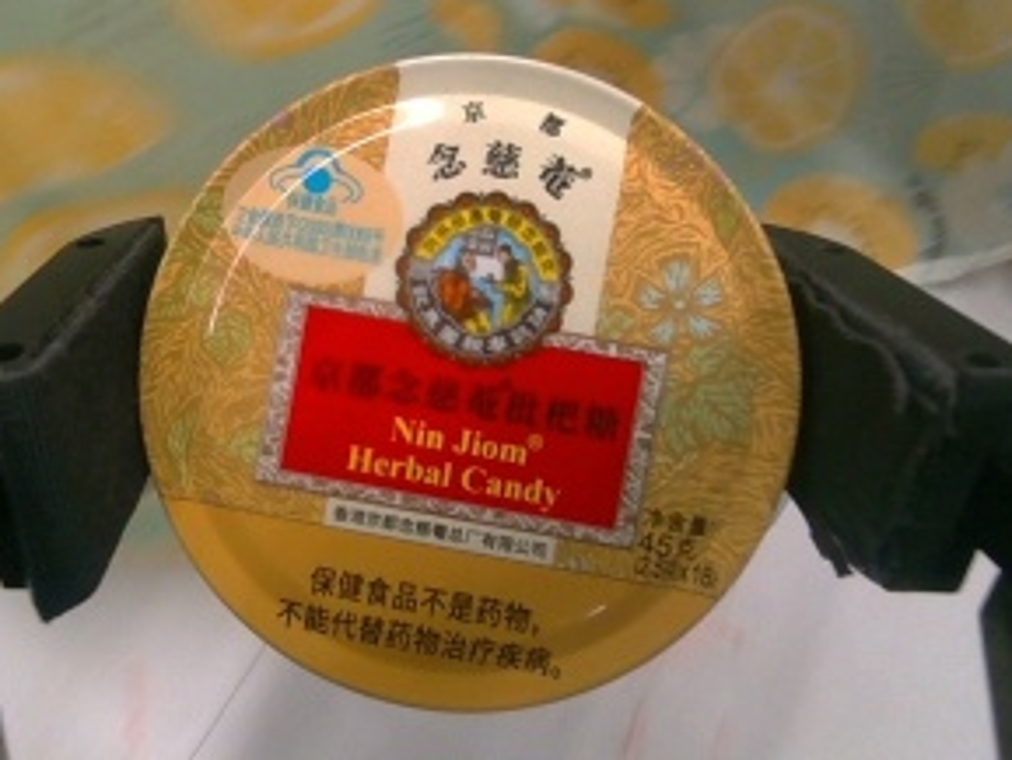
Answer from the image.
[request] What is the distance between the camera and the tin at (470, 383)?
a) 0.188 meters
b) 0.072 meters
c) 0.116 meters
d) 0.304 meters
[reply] b
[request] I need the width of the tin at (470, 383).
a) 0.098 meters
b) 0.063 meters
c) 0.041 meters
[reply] b
